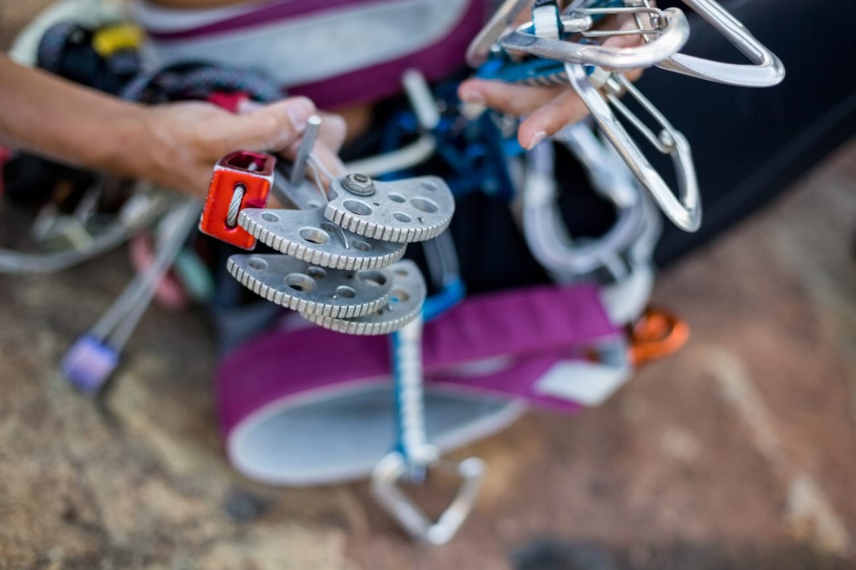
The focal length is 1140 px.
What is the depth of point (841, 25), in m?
0.724
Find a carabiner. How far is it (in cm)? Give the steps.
Location: (605, 54)
Edges: (504, 49), (685, 42)
Apparent size = √((685 − 504)² + (49 − 42)²) = 181 px
True size ≈ 8.0 cm
Depth = focal length × true size ÷ apparent size = 1140 × 8.0 ÷ 181 = 50.4 cm
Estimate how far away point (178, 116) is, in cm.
61.7
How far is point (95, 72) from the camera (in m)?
0.733
